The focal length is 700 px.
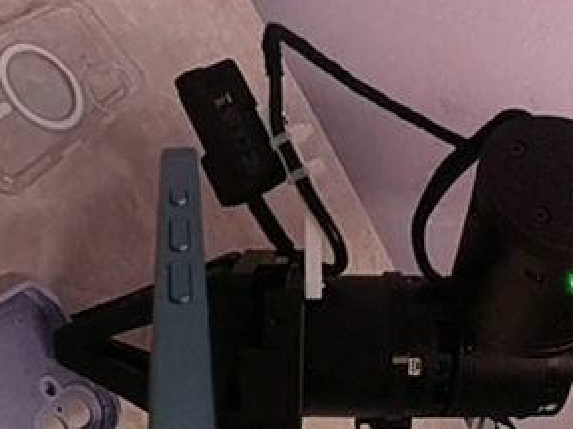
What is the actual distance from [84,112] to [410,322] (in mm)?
220

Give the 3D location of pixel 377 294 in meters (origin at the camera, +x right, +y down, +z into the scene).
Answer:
(0.033, 0.029, 0.256)

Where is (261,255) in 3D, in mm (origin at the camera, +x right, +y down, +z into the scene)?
(-9, 15, 261)

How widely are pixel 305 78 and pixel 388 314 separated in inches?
19.34

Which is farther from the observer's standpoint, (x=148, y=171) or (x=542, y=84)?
(x=542, y=84)

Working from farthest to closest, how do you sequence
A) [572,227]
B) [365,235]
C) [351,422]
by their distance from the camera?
[365,235], [351,422], [572,227]

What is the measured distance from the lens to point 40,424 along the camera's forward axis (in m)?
0.26

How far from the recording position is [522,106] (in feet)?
2.15

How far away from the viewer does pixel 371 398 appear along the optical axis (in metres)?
0.25

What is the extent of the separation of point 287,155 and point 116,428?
5.45 inches

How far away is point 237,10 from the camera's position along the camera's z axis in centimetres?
62.5

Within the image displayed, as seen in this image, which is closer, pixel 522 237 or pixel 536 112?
pixel 522 237

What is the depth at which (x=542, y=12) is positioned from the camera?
2.068 ft

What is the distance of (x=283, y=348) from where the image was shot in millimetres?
234

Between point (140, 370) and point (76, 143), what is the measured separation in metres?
0.14

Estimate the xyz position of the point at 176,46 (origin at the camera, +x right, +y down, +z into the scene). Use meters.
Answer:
(-0.077, -0.122, 0.494)

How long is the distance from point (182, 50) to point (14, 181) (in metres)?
0.22

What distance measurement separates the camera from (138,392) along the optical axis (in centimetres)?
26.6

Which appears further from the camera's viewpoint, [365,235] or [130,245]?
[365,235]

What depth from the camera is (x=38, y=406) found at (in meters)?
0.26

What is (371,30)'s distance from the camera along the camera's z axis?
70.3cm

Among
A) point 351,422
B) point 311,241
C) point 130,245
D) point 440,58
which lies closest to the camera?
point 311,241

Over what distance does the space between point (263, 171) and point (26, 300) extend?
0.12 meters
